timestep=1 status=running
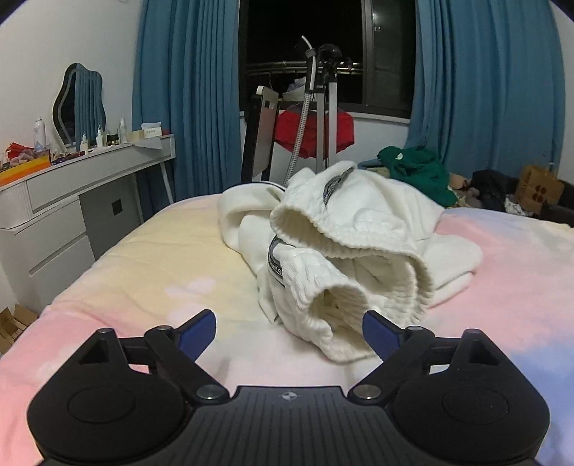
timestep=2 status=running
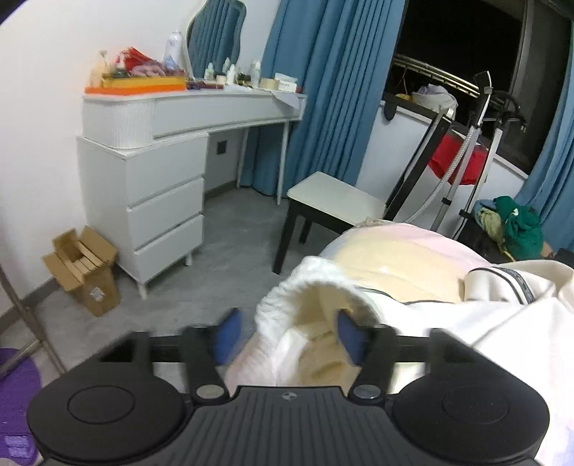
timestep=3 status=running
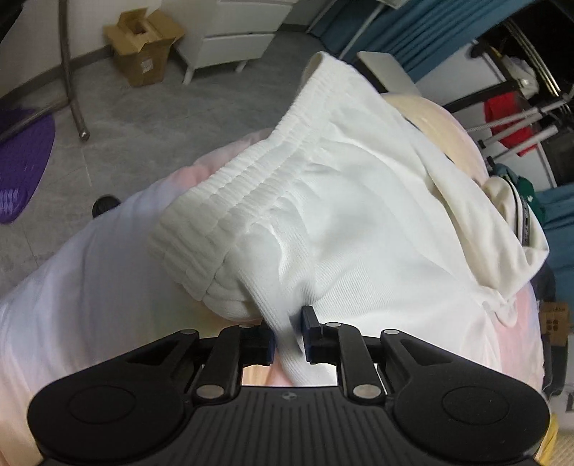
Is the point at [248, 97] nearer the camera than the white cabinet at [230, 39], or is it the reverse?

The white cabinet at [230, 39]

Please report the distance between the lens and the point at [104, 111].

~2.6 ft

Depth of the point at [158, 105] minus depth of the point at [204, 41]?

~0.5 ft

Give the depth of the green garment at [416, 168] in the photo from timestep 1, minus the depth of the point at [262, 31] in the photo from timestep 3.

1.2 ft

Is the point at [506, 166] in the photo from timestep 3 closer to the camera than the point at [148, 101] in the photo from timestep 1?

Yes

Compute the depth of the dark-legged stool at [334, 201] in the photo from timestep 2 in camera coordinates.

~3.8 ft

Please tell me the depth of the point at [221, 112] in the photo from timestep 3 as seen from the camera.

~3.4 ft

